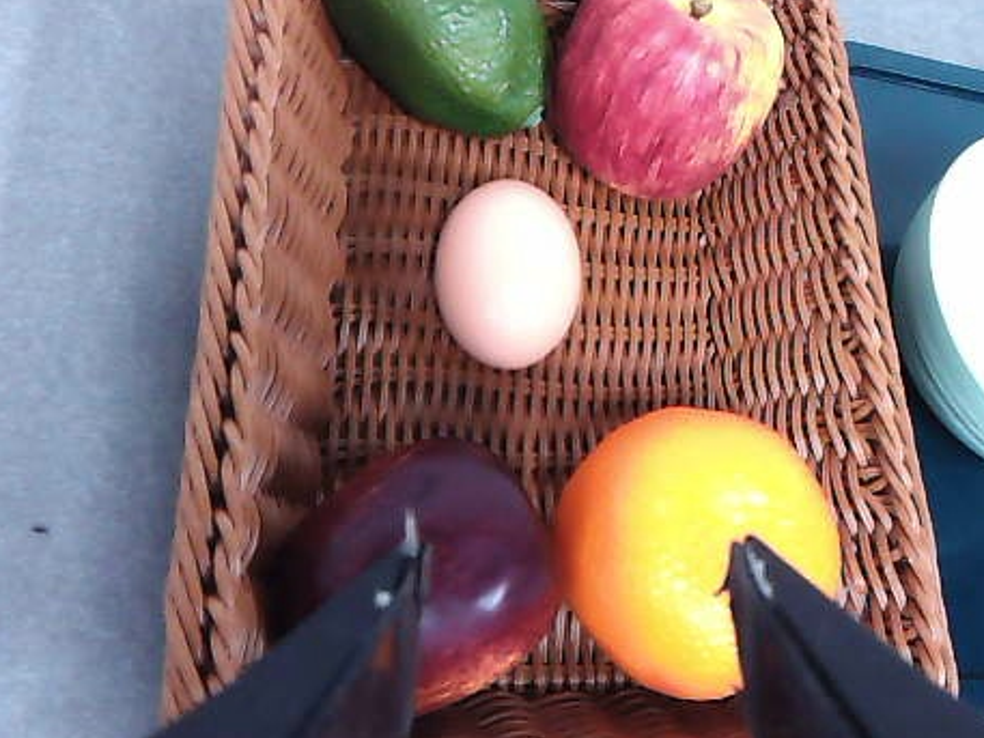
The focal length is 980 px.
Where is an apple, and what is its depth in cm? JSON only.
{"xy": [670, 65], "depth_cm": 28.9}
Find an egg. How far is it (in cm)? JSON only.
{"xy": [507, 272], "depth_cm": 27.8}
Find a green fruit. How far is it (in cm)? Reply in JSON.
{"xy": [429, 7], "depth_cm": 28.8}
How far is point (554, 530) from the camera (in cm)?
26.8
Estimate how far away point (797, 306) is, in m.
0.319
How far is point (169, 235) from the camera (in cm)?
29.9
